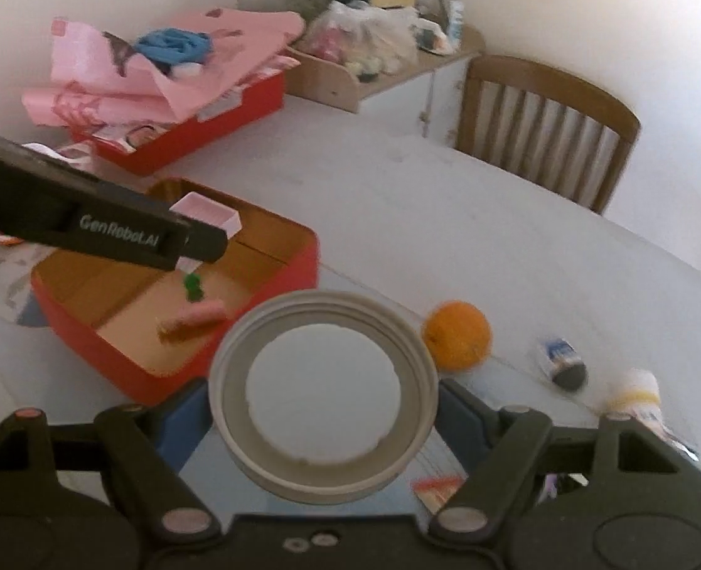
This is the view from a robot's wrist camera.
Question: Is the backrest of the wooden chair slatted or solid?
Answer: Slatted

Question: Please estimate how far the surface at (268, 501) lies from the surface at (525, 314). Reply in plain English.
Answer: The surface at (268, 501) and the surface at (525, 314) are 278 mm apart.

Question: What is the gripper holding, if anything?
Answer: The gripper is holding a round, greyish-white lid between its jaws.

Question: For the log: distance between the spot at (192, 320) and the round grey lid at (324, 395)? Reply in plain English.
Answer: The 3D distance between the spot at (192, 320) and the round grey lid at (324, 395) comes to 265 mm.

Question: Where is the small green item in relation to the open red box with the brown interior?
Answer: The small green item is inside the open red box.

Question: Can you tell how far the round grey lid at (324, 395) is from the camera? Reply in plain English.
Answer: The round grey lid at (324, 395) has a depth from the camera of 131 mm.

